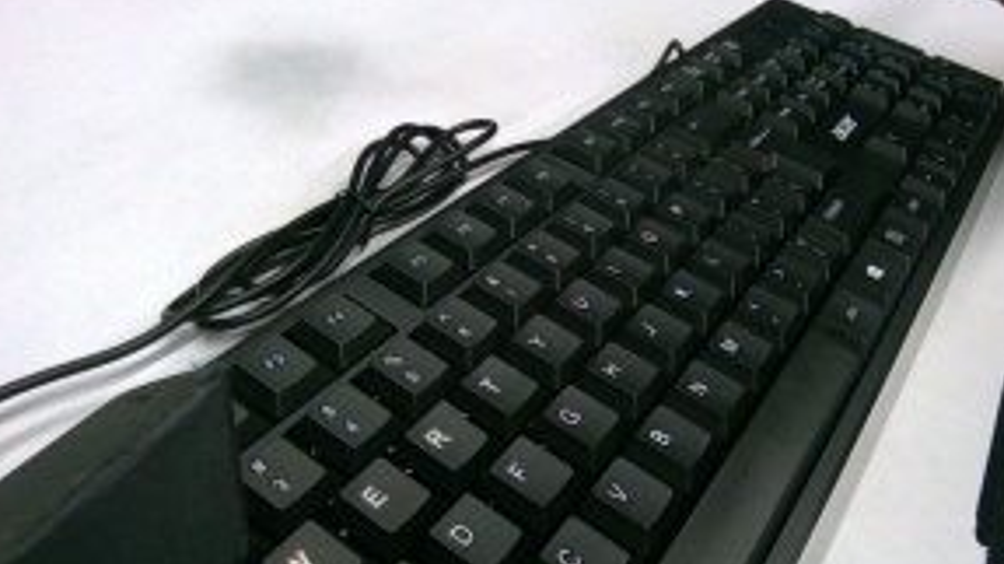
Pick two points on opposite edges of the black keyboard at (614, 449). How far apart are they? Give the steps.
Physical size ~ 12.7 cm
Endpoints: (308, 301), (805, 541)
Size in pixels = sqrt((805 - 308)**2 + (541 - 301)**2) = 552 px
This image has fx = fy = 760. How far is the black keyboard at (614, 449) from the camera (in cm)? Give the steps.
Depth = focal length * physical size / size in pixels = 760 * 12.7 / 552 = 17.5 cm
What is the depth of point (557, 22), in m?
0.370
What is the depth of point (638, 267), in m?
0.211
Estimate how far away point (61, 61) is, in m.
0.294
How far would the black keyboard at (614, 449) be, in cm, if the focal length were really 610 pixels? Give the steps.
Depth = focal length * physical size / size in pixels = 610 * 12.7 / 552 = 14.0 cm
